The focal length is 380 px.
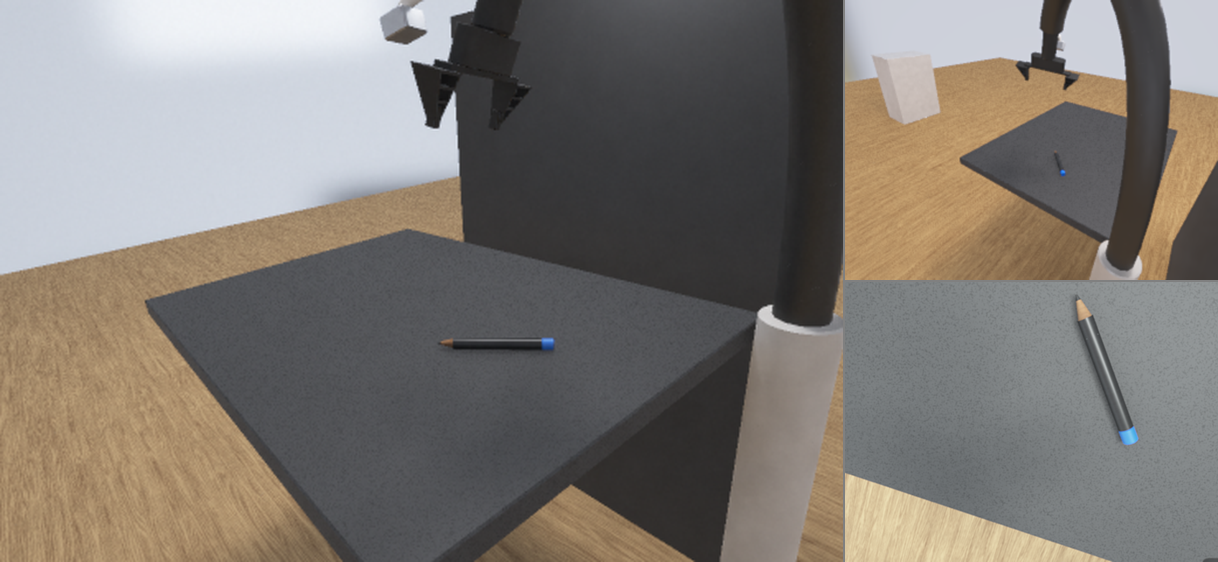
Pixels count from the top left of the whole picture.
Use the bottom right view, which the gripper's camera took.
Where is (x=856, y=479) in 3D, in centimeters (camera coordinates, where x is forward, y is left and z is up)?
(118.8, 56.2, -18.4)

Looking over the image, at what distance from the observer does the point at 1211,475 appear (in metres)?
0.395

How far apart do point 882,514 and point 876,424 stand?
93.9cm

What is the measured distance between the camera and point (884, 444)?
40.0 centimetres

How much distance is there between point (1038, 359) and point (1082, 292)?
7.3 cm

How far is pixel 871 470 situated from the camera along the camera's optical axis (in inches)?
16.10

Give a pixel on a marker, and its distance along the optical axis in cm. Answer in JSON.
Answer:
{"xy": [1105, 373], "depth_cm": 35.5}

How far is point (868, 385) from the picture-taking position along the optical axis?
0.382 metres

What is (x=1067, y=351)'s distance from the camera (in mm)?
365

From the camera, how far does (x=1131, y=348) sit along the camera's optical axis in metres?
0.362

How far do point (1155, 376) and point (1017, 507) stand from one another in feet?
0.638

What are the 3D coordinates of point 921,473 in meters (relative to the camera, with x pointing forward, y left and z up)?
(0.408, 0.120, -0.056)

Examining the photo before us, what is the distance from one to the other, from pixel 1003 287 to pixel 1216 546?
34.7cm

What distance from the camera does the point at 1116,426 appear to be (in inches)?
15.14

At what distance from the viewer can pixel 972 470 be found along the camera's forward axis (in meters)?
0.404
